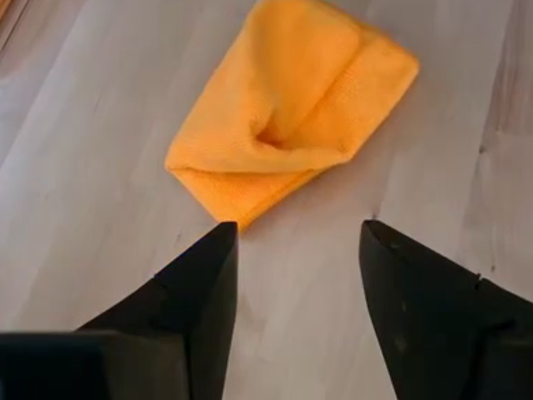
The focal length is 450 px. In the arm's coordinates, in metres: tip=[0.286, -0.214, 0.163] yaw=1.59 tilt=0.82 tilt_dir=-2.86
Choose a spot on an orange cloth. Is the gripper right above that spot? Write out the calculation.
Orange cloth: at (313, 77)
Where the gripper would land: (348, 319)
Offset right in the picture ≈ -0.007 m
Offset up in the picture ≈ 0.150 m
Picture right, in the arm's axes = (cos(yaw), sin(yaw)) = (cos(1.59), sin(1.59)) = (-0.019, 1.000)
Picture up, in the arm's axes = (-sin(yaw), cos(yaw)) = (-1.000, -0.019)
Move = offset right × picture right + offset up × picture up = -0.007 × (-0.019, 1.000) + 0.150 × (-1.000, -0.019) = (-0.150, -0.010) m
New position = tip + move = (0.286, -0.214) + (-0.150, -0.010) = (0.136, -0.224) m
Distance to move = √((-0.150)² + (-0.010)²) = 0.150 m
Lined up (within 0.02 m)? 0.150 ≥ 0.02, so no
